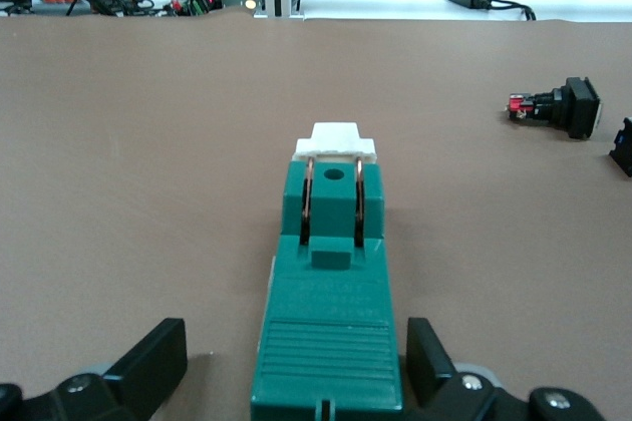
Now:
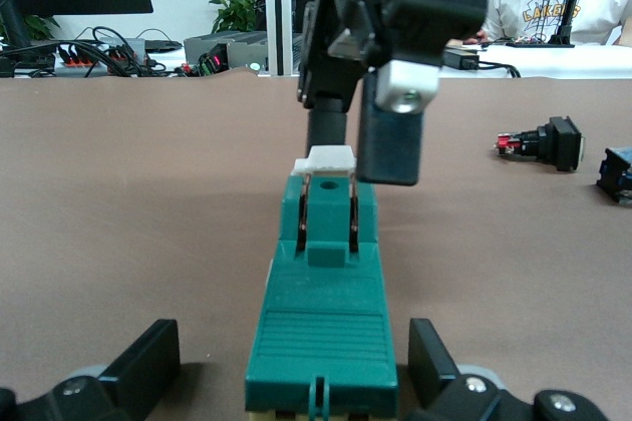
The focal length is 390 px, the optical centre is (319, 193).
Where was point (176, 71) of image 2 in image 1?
[165, 9]
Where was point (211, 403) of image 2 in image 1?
[216, 405]
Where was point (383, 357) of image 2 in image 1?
[389, 376]
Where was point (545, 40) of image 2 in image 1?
out of view
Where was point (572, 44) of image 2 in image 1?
out of view
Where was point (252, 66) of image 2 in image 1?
[247, 4]
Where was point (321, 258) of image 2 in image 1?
[325, 259]
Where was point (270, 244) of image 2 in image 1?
[271, 224]
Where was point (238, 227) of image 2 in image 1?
[237, 203]
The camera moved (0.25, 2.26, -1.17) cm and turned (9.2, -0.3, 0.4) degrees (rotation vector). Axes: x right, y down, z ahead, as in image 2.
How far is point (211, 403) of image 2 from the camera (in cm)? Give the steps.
Match in image 1: (216, 405)
Lens distortion: small
With the camera's turn undone = (216, 405) rotated by (-9.2, 0.3, -0.4) degrees = (209, 495)
Shift in y = 495 − 403 = 92 px
Pixels from centre = 495 − 193 = 302 px
Depth = (focal length × move down − pixels from centre × move ahead) / shift = (390 × 2.26 − 302 × (-1.17)) / 92 = (881.4 − (-353.34)) / 92 = 1234.74 / 92 = 13.4 cm
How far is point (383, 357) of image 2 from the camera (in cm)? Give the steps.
Match in image 1: (389, 376)
Lens distortion: small
With the camera's turn undone = (389, 376) rotated by (-9.2, 0.3, -0.4) degrees = (400, 459)
Shift in y = 459 − 357 = 102 px
Pixels from centre = 459 − 193 = 266 px
Depth = (focal length × move down − pixels from centre × move ahead) / shift = (390 × 2.26 − 266 × (-1.17)) / 102 = (881.4 − (-311.22)) / 102 = 1192.62 / 102 = 11.7 cm
